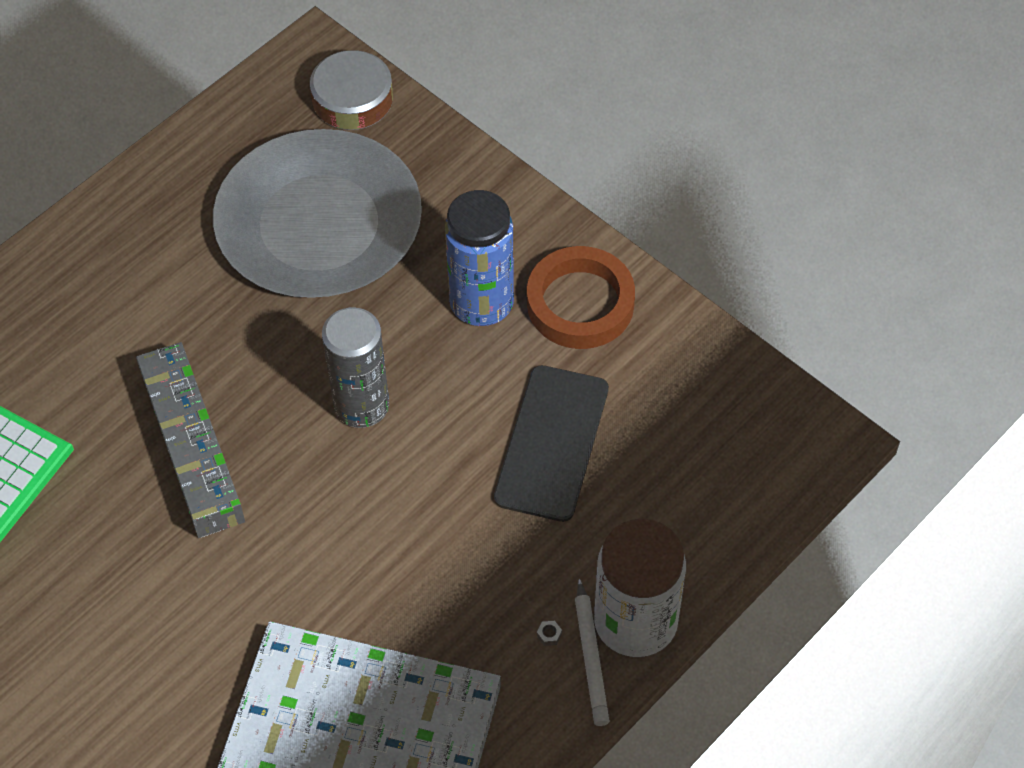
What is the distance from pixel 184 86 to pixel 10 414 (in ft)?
4.321

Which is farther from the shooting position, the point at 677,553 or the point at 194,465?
the point at 194,465

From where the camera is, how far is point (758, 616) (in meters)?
2.619

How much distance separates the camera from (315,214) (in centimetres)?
201.2

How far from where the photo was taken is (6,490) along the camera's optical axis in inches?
72.21

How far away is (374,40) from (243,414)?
1.378 meters

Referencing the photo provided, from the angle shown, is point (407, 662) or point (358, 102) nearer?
point (407, 662)

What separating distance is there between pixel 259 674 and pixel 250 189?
538mm

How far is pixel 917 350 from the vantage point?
2.834 m

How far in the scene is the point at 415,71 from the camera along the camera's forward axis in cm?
311.3

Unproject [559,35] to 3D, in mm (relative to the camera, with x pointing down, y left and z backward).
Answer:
(-553, -75, -3149)

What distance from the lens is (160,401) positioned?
6.105 ft

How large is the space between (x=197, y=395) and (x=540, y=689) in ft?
1.405

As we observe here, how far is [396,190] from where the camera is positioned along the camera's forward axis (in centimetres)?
201.4

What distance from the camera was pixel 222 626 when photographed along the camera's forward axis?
1779 mm

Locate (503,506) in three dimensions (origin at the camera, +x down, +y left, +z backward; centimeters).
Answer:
(11.3, 0.8, -183.4)

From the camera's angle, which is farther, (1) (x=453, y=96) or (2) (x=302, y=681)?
(1) (x=453, y=96)
